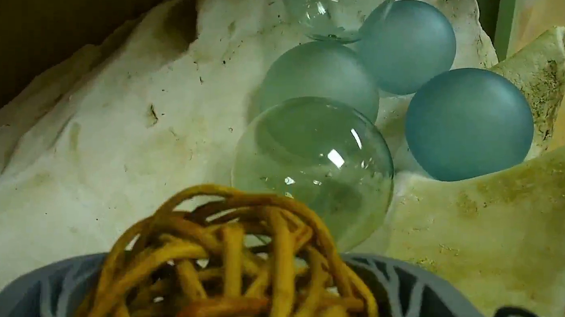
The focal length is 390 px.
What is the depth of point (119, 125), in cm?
26.5
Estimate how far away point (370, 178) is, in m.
0.23
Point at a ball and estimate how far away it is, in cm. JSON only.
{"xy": [468, 118], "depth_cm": 25.0}
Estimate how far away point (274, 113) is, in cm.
25.6
